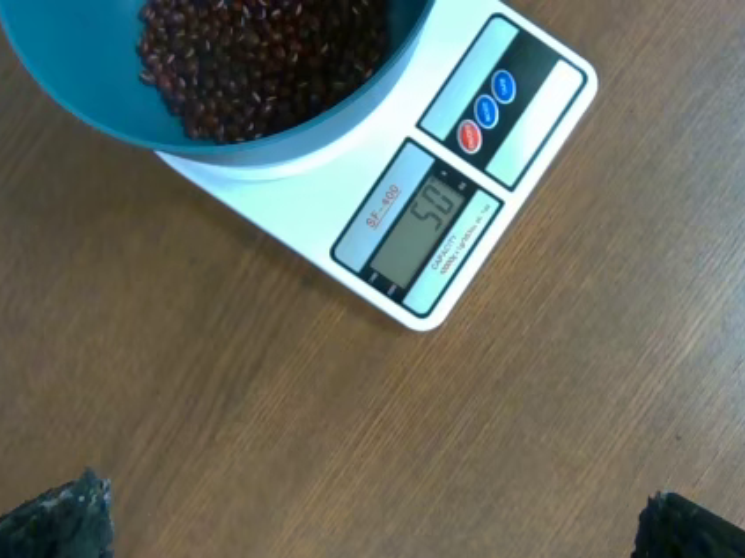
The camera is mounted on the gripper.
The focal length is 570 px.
Report the horizontal and vertical correction that brings the gripper in line with the white scale located at (395, 203). Give it in mm. Format: JSON Use signs: + is right and down. Answer: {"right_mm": 6, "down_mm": -2}
How far is the display located at (435, 205) laterally from where the fingertips are (mm)? Format: JSON Positive means right. Answer: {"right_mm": 25}
please estimate depth for the white scale located at (395, 203)
Give it in mm. Format: JSON Answer: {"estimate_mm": 270}
